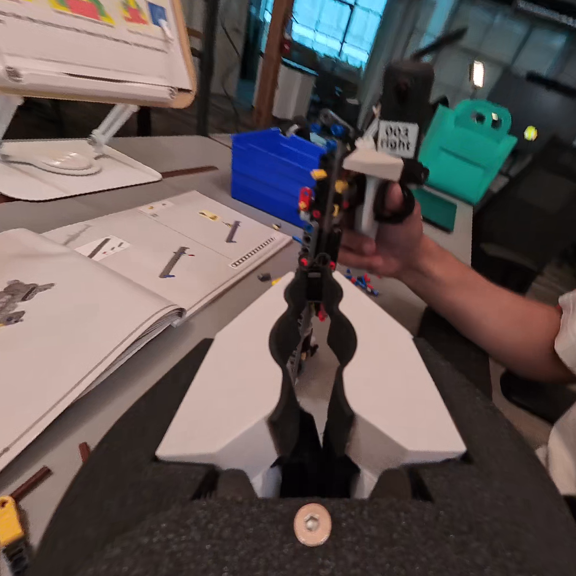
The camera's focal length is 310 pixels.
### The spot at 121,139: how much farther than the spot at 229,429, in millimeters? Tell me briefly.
About 600 mm further away.

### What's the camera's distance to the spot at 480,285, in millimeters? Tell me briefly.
Close to 368 mm.

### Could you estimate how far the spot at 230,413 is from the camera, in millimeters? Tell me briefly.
72 mm or so.

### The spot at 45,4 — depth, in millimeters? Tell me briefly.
About 366 mm.

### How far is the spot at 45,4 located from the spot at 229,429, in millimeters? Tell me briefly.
Straight line: 494 mm.

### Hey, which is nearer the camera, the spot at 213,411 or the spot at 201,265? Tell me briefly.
Going with the spot at 213,411.

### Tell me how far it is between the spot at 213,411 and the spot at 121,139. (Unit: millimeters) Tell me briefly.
Somewhere around 740 mm.

